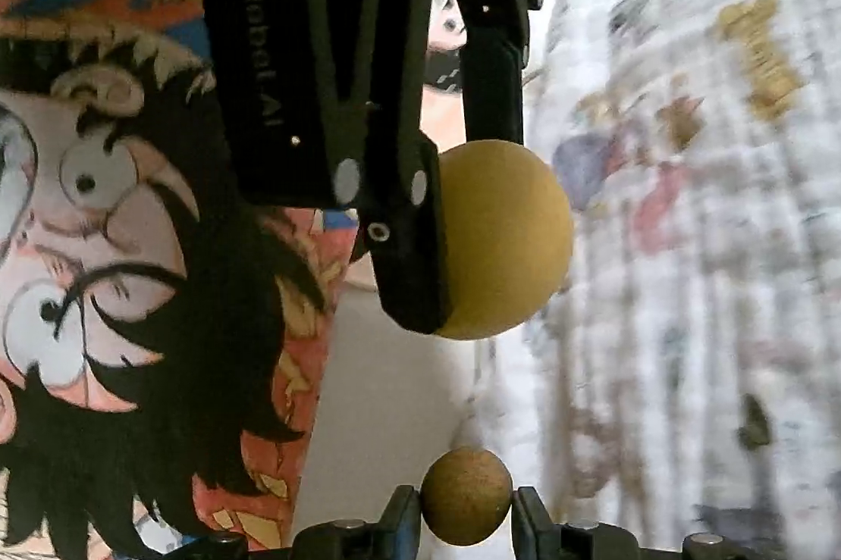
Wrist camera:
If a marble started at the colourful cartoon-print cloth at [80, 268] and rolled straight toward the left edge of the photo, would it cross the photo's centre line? no
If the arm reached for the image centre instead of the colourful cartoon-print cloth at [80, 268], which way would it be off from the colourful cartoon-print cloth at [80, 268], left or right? right
